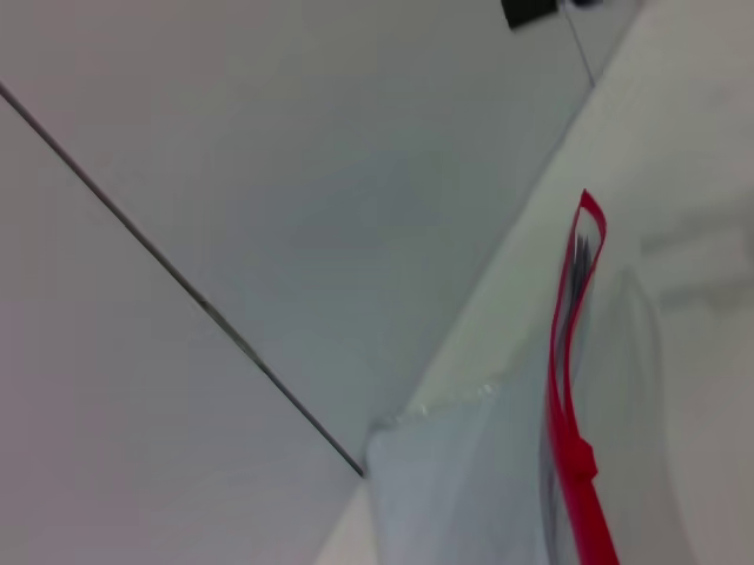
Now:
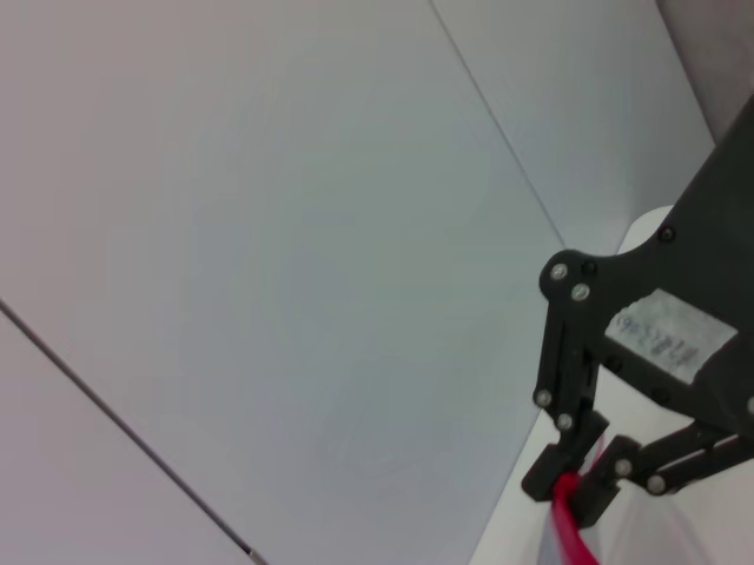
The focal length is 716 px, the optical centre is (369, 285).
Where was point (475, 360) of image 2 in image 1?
[471, 146]
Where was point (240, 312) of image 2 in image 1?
[208, 43]
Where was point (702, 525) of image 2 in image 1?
[698, 315]
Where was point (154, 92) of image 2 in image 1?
out of view
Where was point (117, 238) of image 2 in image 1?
out of view
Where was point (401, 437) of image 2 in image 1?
[386, 216]
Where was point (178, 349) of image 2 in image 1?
[134, 74]
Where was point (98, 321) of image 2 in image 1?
[35, 24]
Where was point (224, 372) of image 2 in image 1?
[189, 111]
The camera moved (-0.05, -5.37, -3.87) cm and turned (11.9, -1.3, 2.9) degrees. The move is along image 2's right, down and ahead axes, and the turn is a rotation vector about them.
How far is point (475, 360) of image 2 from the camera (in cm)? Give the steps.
In image 1: (471, 146)
Lens distortion: small
With the camera's turn undone = (471, 146) rotated by (-11.9, 1.3, -2.9) degrees = (482, 291)
Parallax in y = 291 - 360 = -69 px
Pixels from centre = 291 - 285 = 6 px
Depth = (focal length * move down - pixels from centre * move ahead) / parallax = (716 * (-5.37) - 6 * (-3.87)) / (-69) = (-3844.92 - (-23.22)) / (-69) = -3821.7 / (-69) = 55.4 cm
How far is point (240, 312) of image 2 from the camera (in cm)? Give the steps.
In image 1: (208, 43)
Lens distortion: small
With the camera's turn undone = (208, 43) rotated by (-11.9, 1.3, -2.9) degrees = (224, 208)
Parallax in y = 208 - 312 = -104 px
Pixels from centre = 208 - 285 = -77 px
Depth = (focal length * move down - pixels from centre * move ahead) / parallax = (716 * (-5.37) - (-77) * (-3.87)) / (-104) = (-3844.92 - 297.99) / (-104) = -4142.91 / (-104) = 39.8 cm
